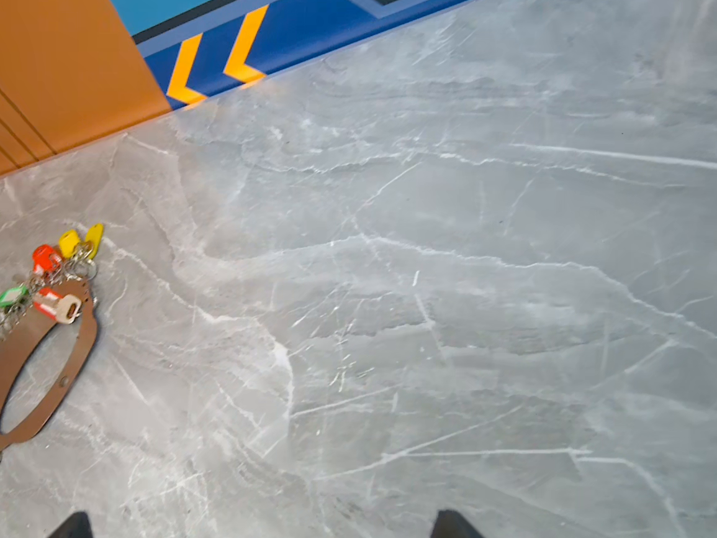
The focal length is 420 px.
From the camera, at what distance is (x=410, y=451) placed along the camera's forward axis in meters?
0.243

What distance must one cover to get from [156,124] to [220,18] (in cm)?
13.7

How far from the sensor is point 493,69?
408 mm

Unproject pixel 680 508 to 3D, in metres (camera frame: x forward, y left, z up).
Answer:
(0.217, -0.137, -0.100)

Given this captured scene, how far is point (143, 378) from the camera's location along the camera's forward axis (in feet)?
0.969

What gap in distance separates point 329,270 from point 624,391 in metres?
0.181

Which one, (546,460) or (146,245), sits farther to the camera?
(146,245)

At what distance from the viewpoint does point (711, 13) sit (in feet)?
1.273

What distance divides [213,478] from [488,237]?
23.6 cm

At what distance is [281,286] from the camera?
32.0cm

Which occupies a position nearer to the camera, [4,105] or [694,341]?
[694,341]

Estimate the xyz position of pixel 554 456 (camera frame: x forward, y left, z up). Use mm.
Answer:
(234, -94, -89)

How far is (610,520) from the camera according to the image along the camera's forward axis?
0.217m

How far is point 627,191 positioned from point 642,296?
73 mm

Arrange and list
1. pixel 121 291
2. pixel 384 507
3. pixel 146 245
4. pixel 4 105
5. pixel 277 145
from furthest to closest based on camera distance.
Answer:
pixel 4 105, pixel 277 145, pixel 146 245, pixel 121 291, pixel 384 507

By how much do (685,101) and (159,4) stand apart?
18.94 inches

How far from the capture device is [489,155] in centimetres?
35.4

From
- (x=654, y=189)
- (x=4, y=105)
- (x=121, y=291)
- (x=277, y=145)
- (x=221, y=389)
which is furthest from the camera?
(x=4, y=105)

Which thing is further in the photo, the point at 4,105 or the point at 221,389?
the point at 4,105

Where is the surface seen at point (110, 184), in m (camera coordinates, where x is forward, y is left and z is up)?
(0.446, 0.292, 0.094)

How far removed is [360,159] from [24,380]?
35.3cm

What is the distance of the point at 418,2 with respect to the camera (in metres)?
0.504

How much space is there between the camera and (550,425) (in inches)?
9.54
